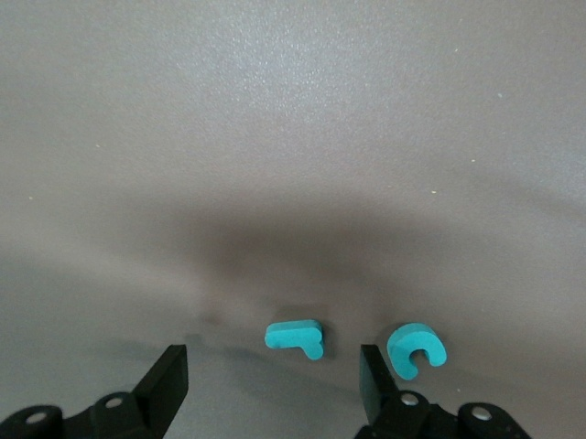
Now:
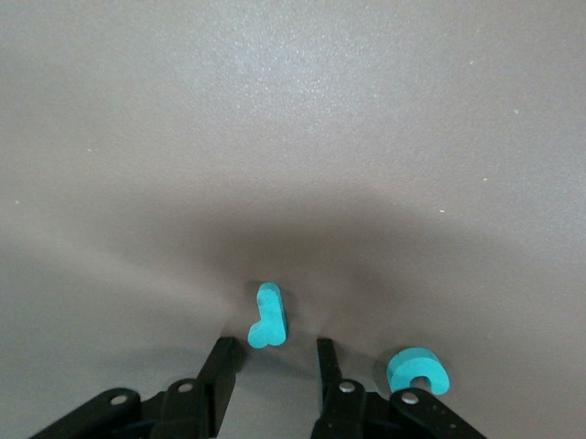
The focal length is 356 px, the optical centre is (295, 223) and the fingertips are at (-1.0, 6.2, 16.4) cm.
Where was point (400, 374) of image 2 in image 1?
[400, 347]
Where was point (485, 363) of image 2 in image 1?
[480, 335]
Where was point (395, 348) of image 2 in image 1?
[394, 325]
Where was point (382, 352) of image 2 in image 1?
[382, 328]
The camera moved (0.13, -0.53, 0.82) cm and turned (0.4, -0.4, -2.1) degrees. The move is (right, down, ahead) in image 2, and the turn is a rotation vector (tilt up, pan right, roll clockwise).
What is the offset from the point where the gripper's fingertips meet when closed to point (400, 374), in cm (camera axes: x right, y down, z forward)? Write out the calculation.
Same point in image 1: (400, 347)
Lens distortion: small
Without the rotation = (400, 347) rotated by (-0.4, 0.4, 2.1) degrees = (398, 354)
Parallax in y = 354 - 374 = -20 px
Pixels from centre = 354 - 223 = 131 px
Depth = (focal length * move down - pixels from centre * move ahead) / parallax = (356 * (-0.53) - 131 * 0.82) / (-20) = (-188.68 - 107.42) / (-20) = -296.1 / (-20) = 14.8 cm
Right of the camera = (x - centre x) * depth / focal length = (400 - 295) * 14.8 / 356 = 4.4 cm
Down from the camera = (y - centre y) * depth / focal length = (374 - 223) * 14.8 / 356 = 6.3 cm
From the fingertips = (right, down, depth) - fingertips = (4.4, 6.3, 14.8) - (-1.0, 6.2, 16.4) = (5.4, 0.1, -1.6) cm
Between the fingers? no
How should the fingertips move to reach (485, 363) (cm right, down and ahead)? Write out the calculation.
Same point in image 1: (480, 335)
Lens distortion: small
Without the rotation = (480, 335) rotated by (-0.4, 0.4, 2.1) degrees = (479, 345)
Parallax in y = 345 - 363 = -18 px
Pixels from centre = 345 - 223 = 122 px
Depth = (focal length * move down - pixels from centre * move ahead) / parallax = (356 * (-0.53) - 122 * 0.82) / (-18) = (-188.68 - 100.04) / (-18) = -288.72 / (-18) = 16.0 cm
Right of the camera = (x - centre x) * depth / focal length = (485 - 295) * 16.0 / 356 = 8.5 cm
Down from the camera = (y - centre y) * depth / focal length = (363 - 223) * 16.0 / 356 = 6.3 cm
From the fingertips = (right, down, depth) - fingertips = (8.5, 6.3, 16.0) - (-1.0, 6.2, 16.4) = (9.5, 0.1, -0.4) cm
Between the fingers? no
